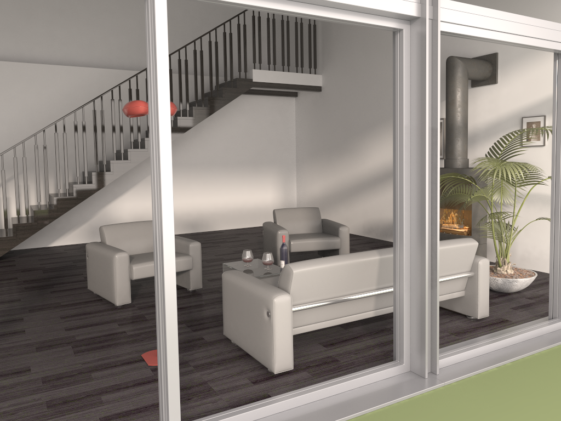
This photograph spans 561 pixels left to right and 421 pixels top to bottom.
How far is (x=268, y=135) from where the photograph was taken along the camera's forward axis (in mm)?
10054

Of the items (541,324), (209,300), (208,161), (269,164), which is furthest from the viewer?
(269,164)

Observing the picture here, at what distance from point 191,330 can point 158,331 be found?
69.0 inches

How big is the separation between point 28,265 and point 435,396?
18.9 ft

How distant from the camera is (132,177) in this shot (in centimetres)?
872

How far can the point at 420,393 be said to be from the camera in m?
2.85

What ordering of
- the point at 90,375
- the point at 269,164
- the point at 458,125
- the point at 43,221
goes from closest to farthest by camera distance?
the point at 90,375 → the point at 458,125 → the point at 43,221 → the point at 269,164

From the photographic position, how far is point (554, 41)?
11.7 ft

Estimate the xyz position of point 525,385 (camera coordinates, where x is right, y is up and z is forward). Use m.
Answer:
(1.48, -1.17, 2.94)

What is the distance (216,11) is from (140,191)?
4.33 metres

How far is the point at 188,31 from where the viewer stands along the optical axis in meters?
10.1

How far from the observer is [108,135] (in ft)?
27.8

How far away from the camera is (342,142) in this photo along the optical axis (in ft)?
29.5

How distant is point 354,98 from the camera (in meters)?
8.60

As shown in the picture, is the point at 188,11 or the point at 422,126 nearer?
the point at 422,126

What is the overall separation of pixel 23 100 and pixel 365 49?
18.6 feet

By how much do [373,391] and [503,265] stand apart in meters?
2.74

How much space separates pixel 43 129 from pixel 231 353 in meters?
5.17

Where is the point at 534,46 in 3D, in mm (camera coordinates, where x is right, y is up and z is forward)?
(1832, 1042, 3496)

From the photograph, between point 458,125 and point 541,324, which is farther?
point 458,125

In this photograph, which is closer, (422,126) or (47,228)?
(422,126)

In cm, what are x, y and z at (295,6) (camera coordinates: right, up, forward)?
(8, 97, 256)

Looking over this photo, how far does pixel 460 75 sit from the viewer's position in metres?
5.90
